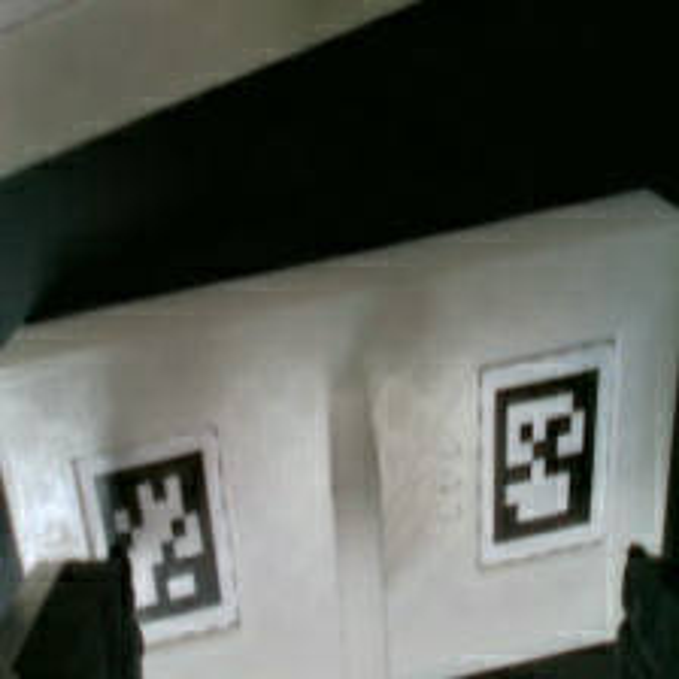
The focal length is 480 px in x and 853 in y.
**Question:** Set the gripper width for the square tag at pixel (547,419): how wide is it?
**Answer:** 2.5 centimeters

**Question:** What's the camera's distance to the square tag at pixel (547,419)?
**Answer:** 9.1 centimeters

